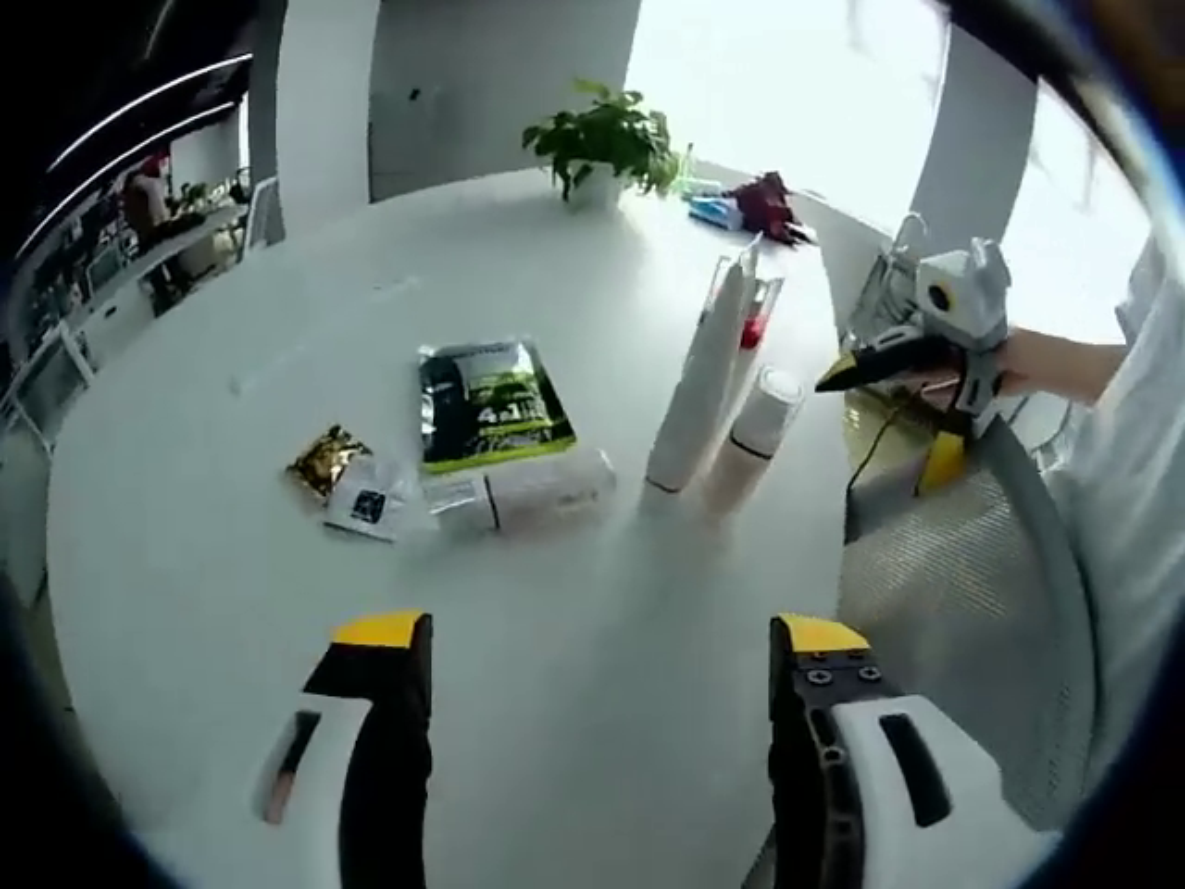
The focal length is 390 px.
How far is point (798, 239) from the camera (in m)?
1.064
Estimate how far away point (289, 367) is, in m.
0.325
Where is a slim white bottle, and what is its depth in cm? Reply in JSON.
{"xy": [689, 426], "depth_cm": 20.6}
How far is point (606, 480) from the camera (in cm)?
25.6
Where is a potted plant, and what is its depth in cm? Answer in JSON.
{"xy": [611, 147], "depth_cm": 69.9}
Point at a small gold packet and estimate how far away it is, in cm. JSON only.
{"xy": [319, 467], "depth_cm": 25.0}
